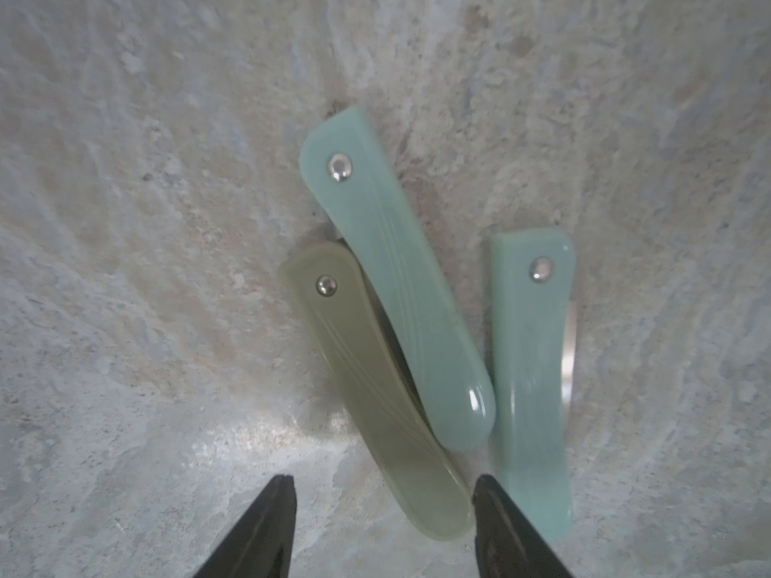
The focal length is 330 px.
In the tool frame, the teal knife @ (393,278) is offset from the fingertips by 0.1 inches right, 2.0 inches up and 0.9 inches forward.
